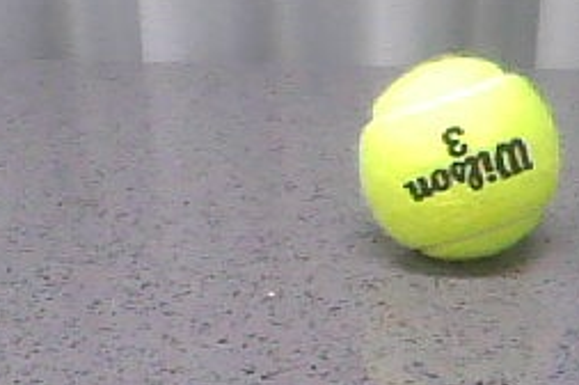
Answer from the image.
Depth reading at the Wilson tennis ball near column 458, row 140 (centimetres)? Digits only. 35.2
the Wilson tennis ball near column 458, row 140, width
Measure in centimetres. Digits only. 6.5
